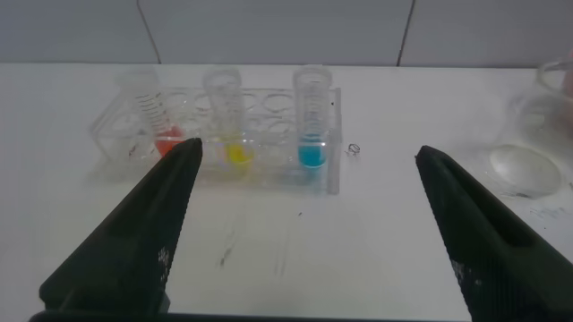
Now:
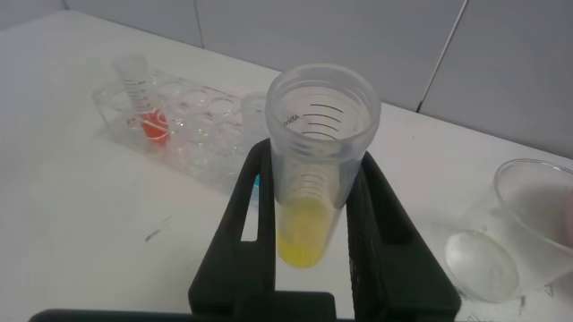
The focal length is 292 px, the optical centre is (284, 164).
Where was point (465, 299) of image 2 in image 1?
[532, 200]
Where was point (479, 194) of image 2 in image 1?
[488, 115]
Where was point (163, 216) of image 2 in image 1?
[224, 235]
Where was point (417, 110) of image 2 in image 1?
[397, 64]
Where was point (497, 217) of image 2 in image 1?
[512, 129]
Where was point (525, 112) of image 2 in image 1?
[490, 38]
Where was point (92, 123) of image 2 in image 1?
[80, 171]
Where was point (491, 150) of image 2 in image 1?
[474, 79]
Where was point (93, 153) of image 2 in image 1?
[101, 201]
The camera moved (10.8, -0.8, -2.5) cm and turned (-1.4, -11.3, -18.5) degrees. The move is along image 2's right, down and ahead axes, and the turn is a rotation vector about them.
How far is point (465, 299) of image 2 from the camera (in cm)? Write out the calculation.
In image 1: (532, 200)
Lens distortion: small
Corrected for the turn = (532, 200) rotated by (1.4, 11.3, 18.5) degrees = (618, 303)
Shift in x = 618 - 465 = 153 px
Pixels from centre = 618 - 284 = 334 px
Depth = (focal length * move right - pixels from centre * move ahead) / shift = (292 * 10.8 - 334 * (-2.5)) / 153 = (3153.6 - (-835)) / 153 = 3988.6 / 153 = 26.1 cm
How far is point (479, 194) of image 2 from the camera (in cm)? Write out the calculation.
In image 1: (488, 115)
Lens distortion: small
Corrected for the turn = (488, 115) rotated by (1.4, 11.3, 18.5) degrees = (596, 188)
Shift in x = 596 - 479 = 117 px
Pixels from centre = 596 - 284 = 312 px
Depth = (focal length * move right - pixels from centre * move ahead) / shift = (292 * 10.8 - 312 * (-2.5)) / 117 = (3153.6 - (-780)) / 117 = 3933.6 / 117 = 33.6 cm
